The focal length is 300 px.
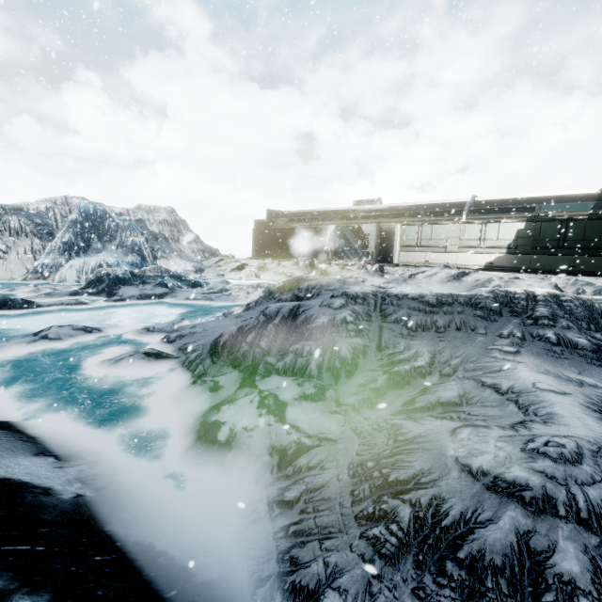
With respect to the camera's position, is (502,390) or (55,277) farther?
(55,277)

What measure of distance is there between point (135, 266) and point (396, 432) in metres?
21.7

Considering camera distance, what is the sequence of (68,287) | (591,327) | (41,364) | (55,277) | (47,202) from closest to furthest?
(591,327) < (41,364) < (68,287) < (55,277) < (47,202)

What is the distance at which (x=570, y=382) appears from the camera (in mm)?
3336

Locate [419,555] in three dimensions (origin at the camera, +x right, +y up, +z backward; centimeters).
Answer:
(71, -153, -181)

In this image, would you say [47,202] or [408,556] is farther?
[47,202]

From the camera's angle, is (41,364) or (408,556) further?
(41,364)

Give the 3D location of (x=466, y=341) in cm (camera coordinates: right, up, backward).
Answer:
(237, -59, -432)

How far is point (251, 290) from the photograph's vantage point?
43.0 feet

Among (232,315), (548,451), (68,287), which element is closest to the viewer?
(548,451)

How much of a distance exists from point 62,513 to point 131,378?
316 cm

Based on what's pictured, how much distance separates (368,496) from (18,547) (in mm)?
2207

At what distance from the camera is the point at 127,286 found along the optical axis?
13.0 m

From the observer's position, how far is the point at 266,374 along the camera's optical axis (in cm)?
430

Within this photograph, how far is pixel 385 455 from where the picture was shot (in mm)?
2551

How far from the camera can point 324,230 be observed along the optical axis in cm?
2370

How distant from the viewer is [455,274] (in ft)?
49.9

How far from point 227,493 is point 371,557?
1537 mm

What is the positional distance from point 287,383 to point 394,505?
2181 mm

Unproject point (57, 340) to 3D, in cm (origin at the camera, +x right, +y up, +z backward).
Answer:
(-548, -88, -678)

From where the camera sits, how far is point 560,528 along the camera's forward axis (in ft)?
5.61

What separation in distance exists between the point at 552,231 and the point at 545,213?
1213 mm

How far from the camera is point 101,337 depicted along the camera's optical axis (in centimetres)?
732
